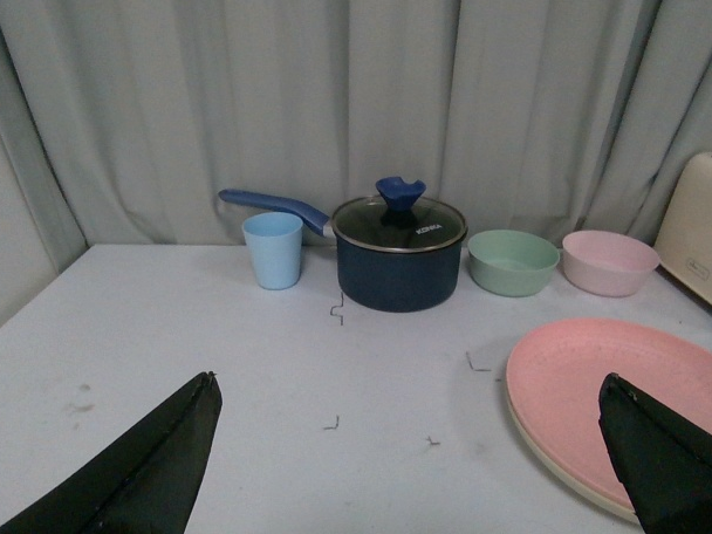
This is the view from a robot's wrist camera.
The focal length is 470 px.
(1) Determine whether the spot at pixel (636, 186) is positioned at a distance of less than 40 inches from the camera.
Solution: yes
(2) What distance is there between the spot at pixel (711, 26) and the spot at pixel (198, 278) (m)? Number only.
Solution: 0.687
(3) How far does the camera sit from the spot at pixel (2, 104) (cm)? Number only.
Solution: 55.7
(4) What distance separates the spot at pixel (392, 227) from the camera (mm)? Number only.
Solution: 561
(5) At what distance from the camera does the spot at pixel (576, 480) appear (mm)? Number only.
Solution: 336
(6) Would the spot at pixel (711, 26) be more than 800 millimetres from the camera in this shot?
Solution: no
